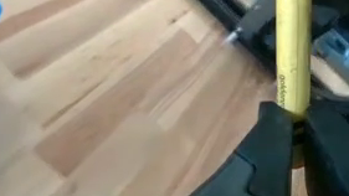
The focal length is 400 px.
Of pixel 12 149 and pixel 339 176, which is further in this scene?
pixel 12 149

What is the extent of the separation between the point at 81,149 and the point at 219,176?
34.6 cm

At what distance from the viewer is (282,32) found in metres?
0.093

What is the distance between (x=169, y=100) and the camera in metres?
0.497

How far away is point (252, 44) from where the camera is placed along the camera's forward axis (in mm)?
649

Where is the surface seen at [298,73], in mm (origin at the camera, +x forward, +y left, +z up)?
(94, -30, 6)

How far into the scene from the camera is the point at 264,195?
0.060 m

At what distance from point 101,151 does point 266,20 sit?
384 millimetres

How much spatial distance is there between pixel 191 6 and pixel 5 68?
316 millimetres

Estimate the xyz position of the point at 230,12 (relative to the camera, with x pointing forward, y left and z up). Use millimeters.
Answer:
(662, -93, 142)

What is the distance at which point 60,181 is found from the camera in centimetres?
37.3

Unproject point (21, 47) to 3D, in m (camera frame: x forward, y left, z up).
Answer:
(0.424, 0.145, 0.050)

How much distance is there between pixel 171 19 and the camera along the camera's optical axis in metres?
0.590

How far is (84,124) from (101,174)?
0.051 metres

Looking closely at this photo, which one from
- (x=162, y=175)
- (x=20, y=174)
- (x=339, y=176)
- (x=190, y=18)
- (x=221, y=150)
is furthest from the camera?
(x=190, y=18)

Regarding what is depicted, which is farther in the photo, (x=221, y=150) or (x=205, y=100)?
(x=205, y=100)

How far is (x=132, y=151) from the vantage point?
42.9cm

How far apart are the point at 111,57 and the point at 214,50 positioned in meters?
0.181

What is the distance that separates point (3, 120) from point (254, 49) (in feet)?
1.308

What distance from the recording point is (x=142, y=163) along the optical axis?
1.403ft

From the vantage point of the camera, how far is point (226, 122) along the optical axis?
20.93 inches

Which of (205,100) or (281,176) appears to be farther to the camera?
(205,100)

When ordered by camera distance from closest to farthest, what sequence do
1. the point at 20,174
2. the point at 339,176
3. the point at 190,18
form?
the point at 339,176, the point at 20,174, the point at 190,18
